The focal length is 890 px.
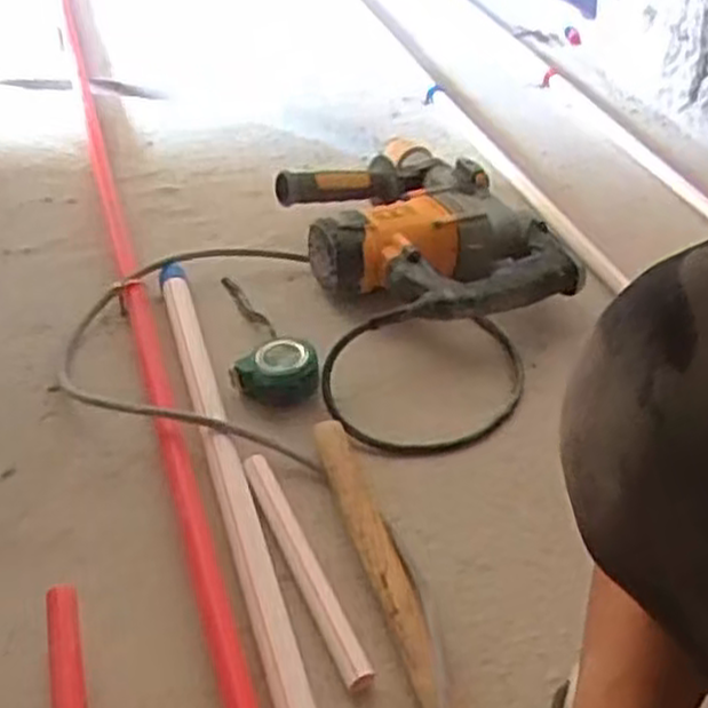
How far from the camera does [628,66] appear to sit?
4.581 feet

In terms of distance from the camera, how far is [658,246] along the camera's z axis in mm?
1150

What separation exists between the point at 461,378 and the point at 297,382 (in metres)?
0.164

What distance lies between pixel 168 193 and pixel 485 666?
0.705 m

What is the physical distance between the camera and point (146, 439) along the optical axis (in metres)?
0.771

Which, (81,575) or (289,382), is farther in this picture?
(289,382)

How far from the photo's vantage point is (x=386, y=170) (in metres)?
1.053

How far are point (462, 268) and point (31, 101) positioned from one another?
2.742ft

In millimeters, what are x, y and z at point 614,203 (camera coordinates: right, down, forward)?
(353, -205, 1188)

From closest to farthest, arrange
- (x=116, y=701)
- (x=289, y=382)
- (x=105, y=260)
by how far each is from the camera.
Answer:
1. (x=116, y=701)
2. (x=289, y=382)
3. (x=105, y=260)

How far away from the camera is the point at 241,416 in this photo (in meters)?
0.785

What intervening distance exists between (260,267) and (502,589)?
44.6cm

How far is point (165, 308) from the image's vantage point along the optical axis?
2.907 feet

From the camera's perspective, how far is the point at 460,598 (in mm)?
658

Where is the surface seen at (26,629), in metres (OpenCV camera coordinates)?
(-0.227, 0.192, 0.637)

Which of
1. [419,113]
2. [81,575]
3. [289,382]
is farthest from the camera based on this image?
[419,113]

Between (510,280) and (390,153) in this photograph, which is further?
(390,153)

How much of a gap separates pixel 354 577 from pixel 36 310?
0.449 metres

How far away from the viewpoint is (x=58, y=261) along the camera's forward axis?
98.1cm

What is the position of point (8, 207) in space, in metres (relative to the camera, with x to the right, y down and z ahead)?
(-0.397, -0.169, 1.055)

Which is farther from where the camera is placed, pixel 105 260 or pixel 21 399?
pixel 105 260

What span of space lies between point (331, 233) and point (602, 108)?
2.264 feet

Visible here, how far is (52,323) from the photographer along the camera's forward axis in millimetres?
888
